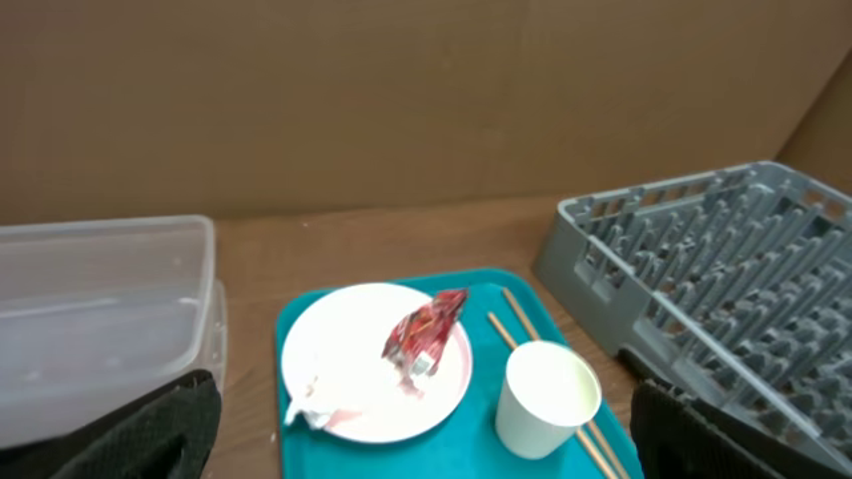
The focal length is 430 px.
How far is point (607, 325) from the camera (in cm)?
48.6
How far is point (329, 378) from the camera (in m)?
0.419
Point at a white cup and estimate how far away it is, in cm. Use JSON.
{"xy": [549, 405], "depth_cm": 35.2}
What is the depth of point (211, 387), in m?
0.092
